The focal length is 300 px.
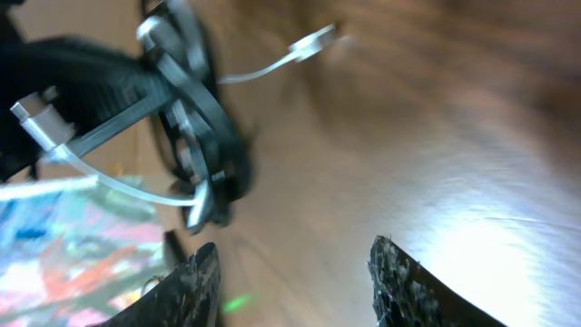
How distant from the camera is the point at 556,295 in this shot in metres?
0.111

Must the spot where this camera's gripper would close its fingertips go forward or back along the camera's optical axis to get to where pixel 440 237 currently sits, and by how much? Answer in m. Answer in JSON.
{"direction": "forward", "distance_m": 0.051}

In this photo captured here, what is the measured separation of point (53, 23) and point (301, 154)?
2.352 ft

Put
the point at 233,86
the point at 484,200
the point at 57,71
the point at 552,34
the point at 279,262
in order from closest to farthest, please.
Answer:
the point at 552,34, the point at 484,200, the point at 57,71, the point at 279,262, the point at 233,86

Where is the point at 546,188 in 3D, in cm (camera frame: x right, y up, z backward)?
(9.8, -1.0, -11.0)

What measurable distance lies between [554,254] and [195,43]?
0.189m

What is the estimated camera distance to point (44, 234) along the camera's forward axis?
815 millimetres

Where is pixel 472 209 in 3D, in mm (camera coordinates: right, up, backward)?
(83, -21, -132)

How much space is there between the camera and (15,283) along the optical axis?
32.86 inches

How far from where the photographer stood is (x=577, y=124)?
0.333 ft

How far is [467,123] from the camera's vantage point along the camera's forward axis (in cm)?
13.0

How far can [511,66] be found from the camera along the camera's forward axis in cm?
11.4

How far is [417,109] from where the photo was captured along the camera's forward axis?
0.148m

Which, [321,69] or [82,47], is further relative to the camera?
[321,69]

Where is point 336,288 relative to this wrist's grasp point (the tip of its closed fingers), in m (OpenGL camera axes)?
(0.035, -0.056, -0.117)

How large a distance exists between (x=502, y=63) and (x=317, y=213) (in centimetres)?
14.4

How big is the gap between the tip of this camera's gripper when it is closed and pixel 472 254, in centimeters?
9.4

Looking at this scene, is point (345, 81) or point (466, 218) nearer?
point (466, 218)

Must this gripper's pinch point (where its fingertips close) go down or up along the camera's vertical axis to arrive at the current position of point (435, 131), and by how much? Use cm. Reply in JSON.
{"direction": "up", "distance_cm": 5.0}

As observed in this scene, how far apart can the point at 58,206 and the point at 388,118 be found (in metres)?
0.951

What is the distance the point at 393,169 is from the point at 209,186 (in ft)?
0.360

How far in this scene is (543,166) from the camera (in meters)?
0.110

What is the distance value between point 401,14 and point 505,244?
0.118m

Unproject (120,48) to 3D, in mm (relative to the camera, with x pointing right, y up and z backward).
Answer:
(-411, 278, -715)

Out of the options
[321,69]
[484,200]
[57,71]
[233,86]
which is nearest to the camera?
[484,200]

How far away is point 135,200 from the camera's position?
92.7 cm

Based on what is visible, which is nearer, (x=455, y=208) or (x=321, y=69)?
(x=455, y=208)
